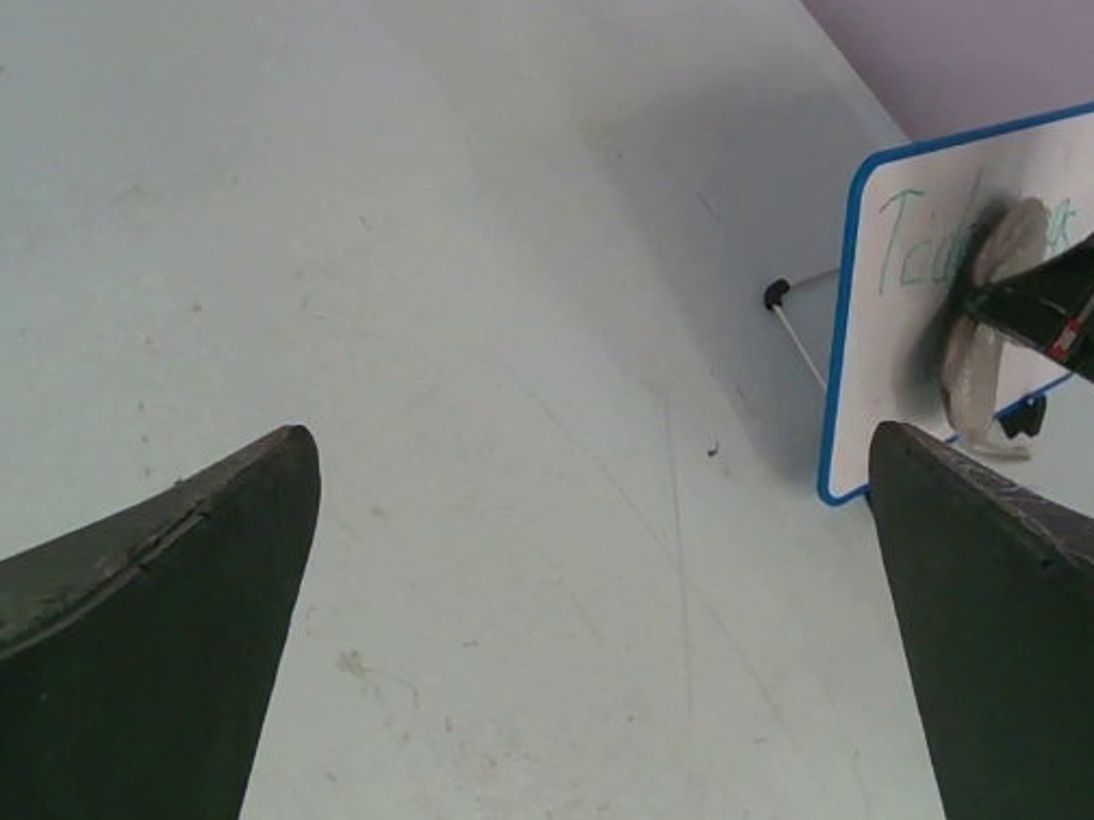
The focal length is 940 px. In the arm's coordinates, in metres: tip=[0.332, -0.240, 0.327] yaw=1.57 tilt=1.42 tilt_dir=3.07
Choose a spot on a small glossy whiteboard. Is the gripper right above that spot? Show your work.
Small glossy whiteboard: pixel (930, 187)
Spot straight below the gripper: (293, 710)
Gap right in the image ≈ 0.268 m
Gap up in the image ≈ 0.257 m
Image right, in the arm's axes = (cos(yaw), sin(yaw)) = (cos(1.57), sin(1.57)) = (0.001, 1.000)
Image up, in the arm's axes = (-sin(yaw), cos(yaw)) = (-1.000, 0.001)
Move = gap right · image right + gap up · image up = 0.268 · (0.001, 1.000) + 0.257 · (-1.000, 0.001) = (-0.257, 0.268) m
Goal = tip + move = (0.332, -0.240) + (-0.257, 0.268) = (0.075, 0.028) m
Distance to move = √((-0.257)² + 0.268²) = 0.371 m
Lined up (within 0.02 m)? 0.371 ≥ 0.02, so no
